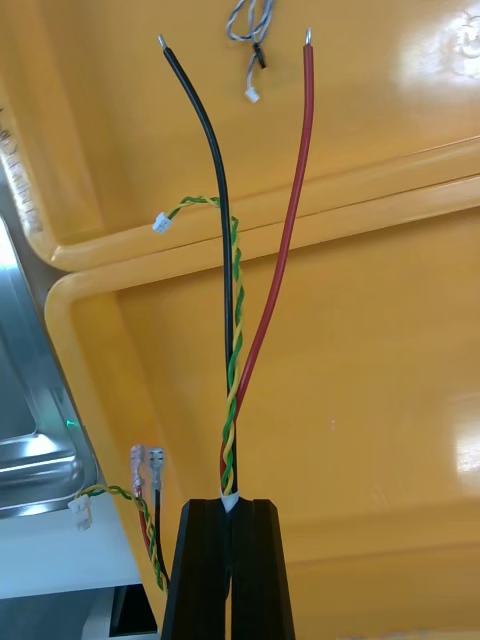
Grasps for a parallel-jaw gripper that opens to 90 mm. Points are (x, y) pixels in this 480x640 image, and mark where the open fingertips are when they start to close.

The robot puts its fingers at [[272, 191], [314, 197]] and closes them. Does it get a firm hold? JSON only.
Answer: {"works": true}

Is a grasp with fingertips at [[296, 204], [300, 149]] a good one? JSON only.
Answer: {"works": false, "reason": "finger_hits_object"}

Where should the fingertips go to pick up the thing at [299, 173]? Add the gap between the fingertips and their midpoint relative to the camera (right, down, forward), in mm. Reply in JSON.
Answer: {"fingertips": [[267, 223], [302, 233]], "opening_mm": 21, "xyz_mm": [30, -50, 219]}

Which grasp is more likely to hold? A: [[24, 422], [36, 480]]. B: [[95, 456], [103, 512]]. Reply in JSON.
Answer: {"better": "B", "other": "misses"}

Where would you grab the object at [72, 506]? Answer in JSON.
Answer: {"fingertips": [[93, 451], [103, 516]]}

